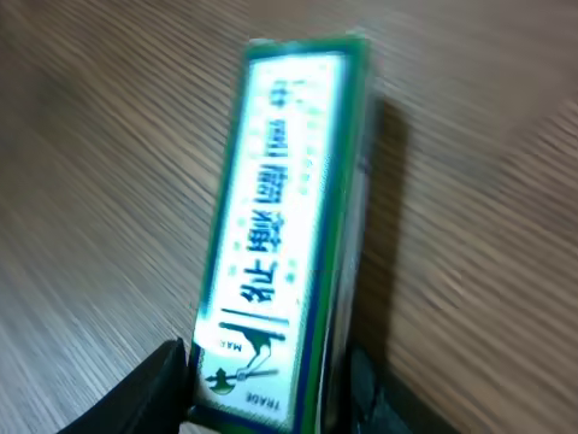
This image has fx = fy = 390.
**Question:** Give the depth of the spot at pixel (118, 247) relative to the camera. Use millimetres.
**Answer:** 133 millimetres.

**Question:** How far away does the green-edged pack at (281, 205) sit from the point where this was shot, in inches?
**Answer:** Roughly 3.3 inches from the viewpoint.

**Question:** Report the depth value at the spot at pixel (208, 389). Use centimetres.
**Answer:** The depth is 7.9 centimetres.

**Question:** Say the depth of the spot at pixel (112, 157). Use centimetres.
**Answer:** 14.6 centimetres, roughly.

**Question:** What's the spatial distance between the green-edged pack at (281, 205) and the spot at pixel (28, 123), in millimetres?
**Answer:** Best guess: 148 millimetres.

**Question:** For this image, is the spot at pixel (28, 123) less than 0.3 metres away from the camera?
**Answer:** Yes.

